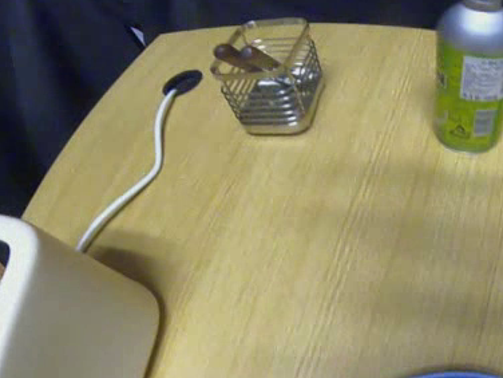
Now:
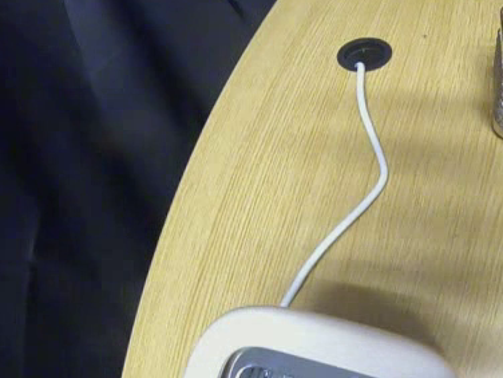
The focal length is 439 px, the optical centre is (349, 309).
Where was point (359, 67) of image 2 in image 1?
[171, 93]
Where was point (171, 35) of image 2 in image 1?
[88, 72]
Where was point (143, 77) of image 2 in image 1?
[61, 106]
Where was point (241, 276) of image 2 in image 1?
hidden
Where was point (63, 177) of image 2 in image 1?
out of view
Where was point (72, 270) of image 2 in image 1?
out of view
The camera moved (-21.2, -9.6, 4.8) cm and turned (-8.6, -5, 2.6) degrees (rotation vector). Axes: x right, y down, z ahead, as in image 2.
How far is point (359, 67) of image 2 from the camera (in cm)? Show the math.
Same point in image 1: (171, 93)
Lens distortion: too large to triangulate
Depth by eye ≈ 38.3 cm
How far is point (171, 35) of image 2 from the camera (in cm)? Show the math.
Same point in image 1: (88, 72)
Lens distortion: too large to triangulate
Depth by eye ≈ 58.7 cm
